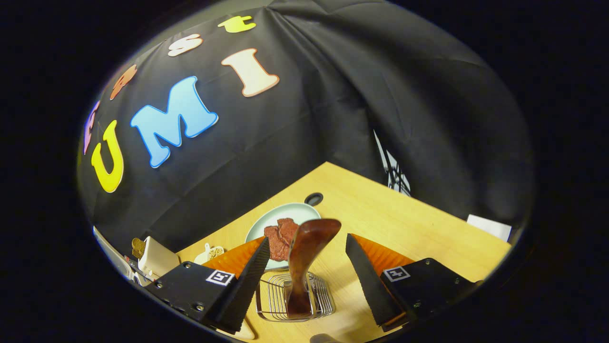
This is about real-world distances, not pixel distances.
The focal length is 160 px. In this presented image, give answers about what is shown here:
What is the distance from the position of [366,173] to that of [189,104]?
80.5cm

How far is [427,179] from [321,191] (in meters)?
0.431

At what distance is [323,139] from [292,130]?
0.137 metres

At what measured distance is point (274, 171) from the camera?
56.9 centimetres

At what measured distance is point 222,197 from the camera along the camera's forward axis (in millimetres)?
508

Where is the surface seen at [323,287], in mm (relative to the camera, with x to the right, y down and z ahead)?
(27, 192, 168)

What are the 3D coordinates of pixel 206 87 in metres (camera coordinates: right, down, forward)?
(-0.376, -0.376, 0.397)

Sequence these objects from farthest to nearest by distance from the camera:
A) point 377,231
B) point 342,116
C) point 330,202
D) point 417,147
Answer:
1. point 342,116
2. point 417,147
3. point 330,202
4. point 377,231

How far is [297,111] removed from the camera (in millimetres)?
552

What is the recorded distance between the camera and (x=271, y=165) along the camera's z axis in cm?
55.9

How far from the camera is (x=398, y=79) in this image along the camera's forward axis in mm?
361

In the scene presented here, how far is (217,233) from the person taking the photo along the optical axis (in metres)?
0.425

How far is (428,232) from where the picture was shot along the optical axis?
0.170 metres

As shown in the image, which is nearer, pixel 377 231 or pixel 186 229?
pixel 377 231

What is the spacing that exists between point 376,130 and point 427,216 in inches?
18.95

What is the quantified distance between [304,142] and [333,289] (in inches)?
21.42

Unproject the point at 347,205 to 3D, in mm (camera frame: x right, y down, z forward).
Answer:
(91, 76, 320)

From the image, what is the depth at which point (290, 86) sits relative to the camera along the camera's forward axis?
0.522m

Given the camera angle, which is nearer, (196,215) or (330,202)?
(330,202)

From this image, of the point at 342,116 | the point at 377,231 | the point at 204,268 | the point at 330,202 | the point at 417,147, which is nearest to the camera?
the point at 204,268

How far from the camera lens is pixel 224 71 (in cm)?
40.7

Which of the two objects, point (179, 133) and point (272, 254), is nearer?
point (272, 254)

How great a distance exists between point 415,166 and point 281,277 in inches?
22.63
